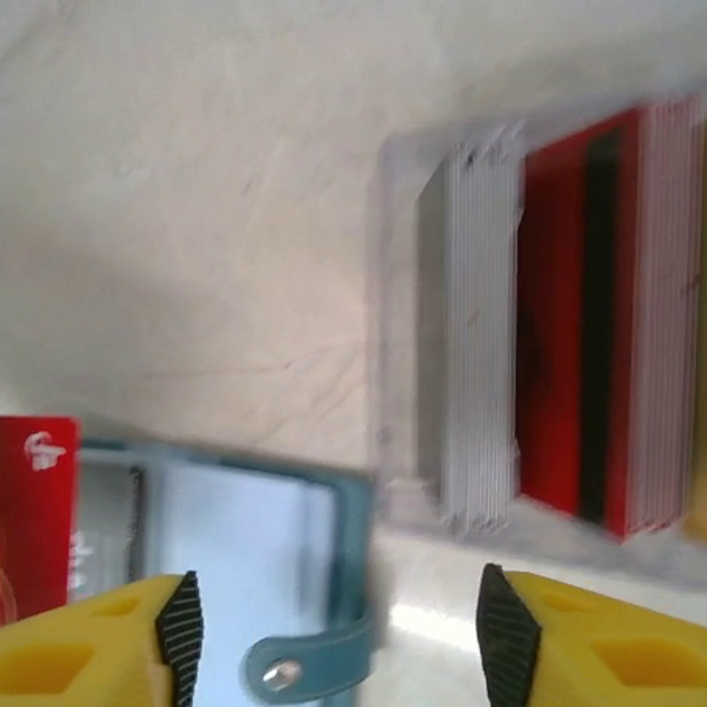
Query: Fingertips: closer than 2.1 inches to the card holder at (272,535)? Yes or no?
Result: No.
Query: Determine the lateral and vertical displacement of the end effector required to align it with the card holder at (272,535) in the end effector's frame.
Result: Left: 0.9 inches and down: 2.9 inches.
